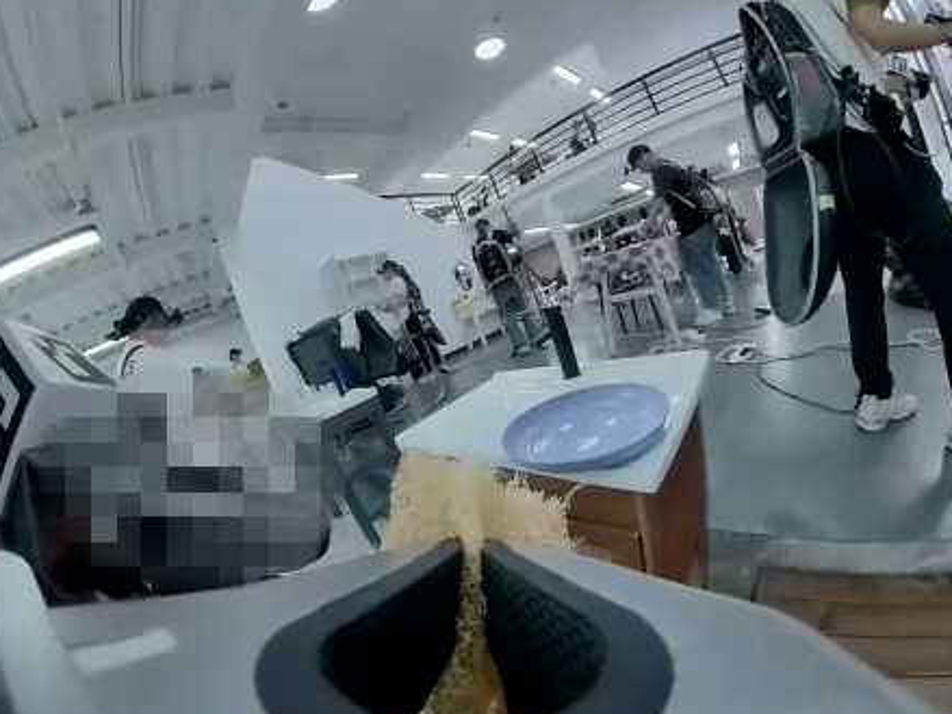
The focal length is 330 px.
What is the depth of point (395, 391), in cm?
309.9
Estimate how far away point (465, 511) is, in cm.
10.9
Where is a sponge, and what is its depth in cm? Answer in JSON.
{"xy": [467, 489], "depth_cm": 11.3}
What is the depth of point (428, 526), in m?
0.111
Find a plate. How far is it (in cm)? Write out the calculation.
Location: (586, 424)
Opposite edges: (500, 439), (668, 418)
Span in pixels = sqrt((668 - 500)**2 + (439 - 418)**2) = 169 px
Physical span ~ 23.3 cm
Depth = focal length * physical span / span in pixels = 330 * 23.3 / 169 = 45.5 cm
